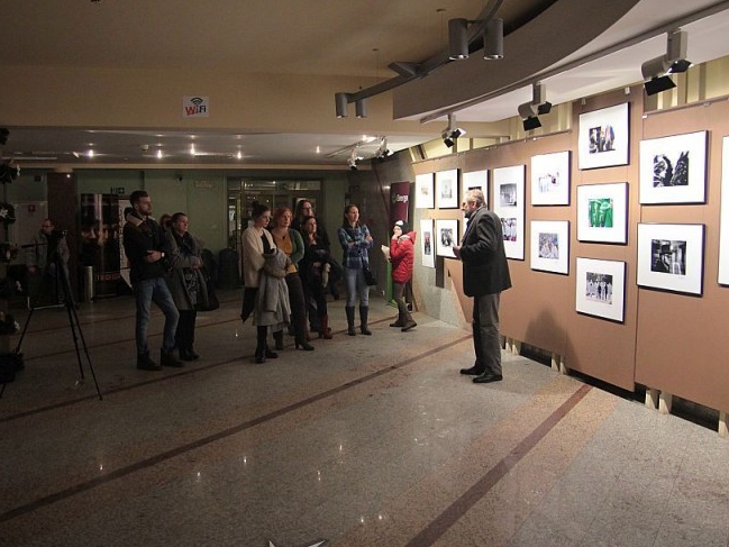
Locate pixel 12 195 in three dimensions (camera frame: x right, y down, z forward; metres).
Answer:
(-7.20, -1.59, 12.37)

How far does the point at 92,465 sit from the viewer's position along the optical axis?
390cm

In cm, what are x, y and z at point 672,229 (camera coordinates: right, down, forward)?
(229, -33, 472)

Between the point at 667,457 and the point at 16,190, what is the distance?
41.6ft

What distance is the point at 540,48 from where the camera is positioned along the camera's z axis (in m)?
4.78

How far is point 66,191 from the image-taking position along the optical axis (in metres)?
12.3

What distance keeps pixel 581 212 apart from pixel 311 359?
3122 mm

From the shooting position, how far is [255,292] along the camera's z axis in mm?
6576

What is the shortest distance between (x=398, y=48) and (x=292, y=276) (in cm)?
263

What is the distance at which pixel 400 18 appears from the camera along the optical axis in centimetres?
510

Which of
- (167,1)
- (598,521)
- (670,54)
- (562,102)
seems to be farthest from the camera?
(562,102)

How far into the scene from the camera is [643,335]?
5107 mm

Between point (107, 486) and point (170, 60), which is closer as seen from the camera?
point (107, 486)

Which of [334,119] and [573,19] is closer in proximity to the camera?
[573,19]

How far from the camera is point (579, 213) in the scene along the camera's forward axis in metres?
5.81

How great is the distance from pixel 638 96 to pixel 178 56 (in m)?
4.28

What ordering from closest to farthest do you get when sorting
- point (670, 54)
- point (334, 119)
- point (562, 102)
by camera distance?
point (670, 54), point (562, 102), point (334, 119)

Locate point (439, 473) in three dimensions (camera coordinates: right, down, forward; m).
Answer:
(0.46, 1.22, 3.80)

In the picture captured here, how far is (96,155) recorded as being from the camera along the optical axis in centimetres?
1116

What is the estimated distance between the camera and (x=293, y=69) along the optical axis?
22.2 feet

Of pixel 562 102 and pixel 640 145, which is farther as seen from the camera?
pixel 562 102

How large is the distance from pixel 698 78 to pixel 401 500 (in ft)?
12.2

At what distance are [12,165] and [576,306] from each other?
19.2 feet
